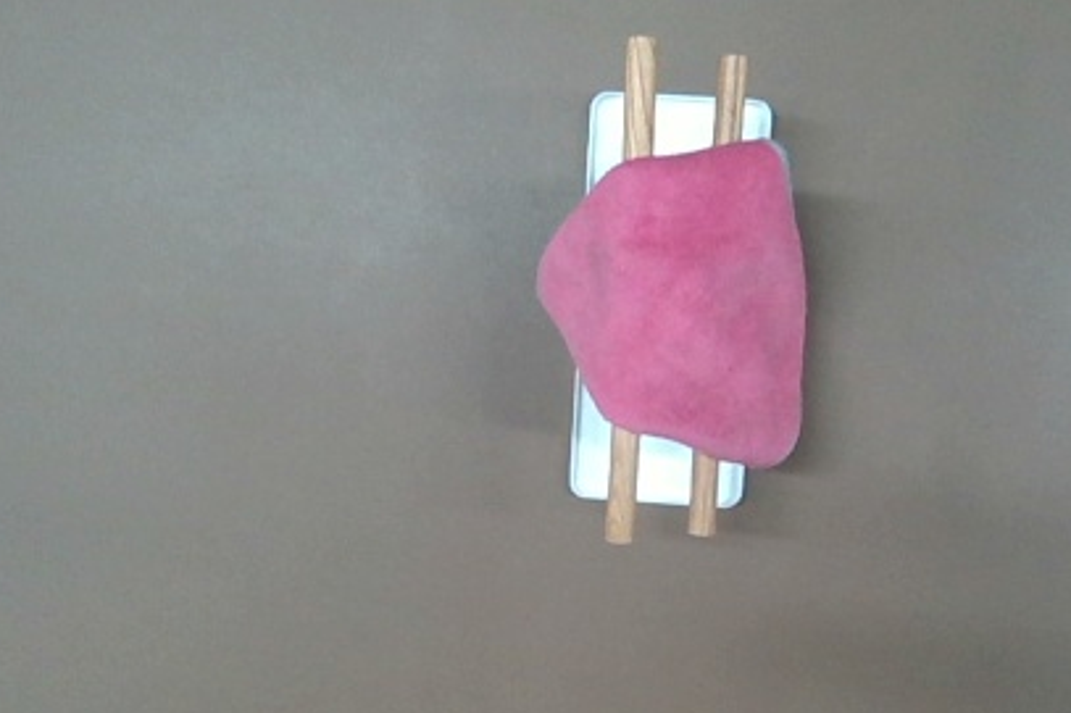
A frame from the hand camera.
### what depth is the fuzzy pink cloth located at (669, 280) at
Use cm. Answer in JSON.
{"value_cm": 48.2}

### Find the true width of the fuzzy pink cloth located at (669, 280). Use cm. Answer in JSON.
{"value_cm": 13.8}

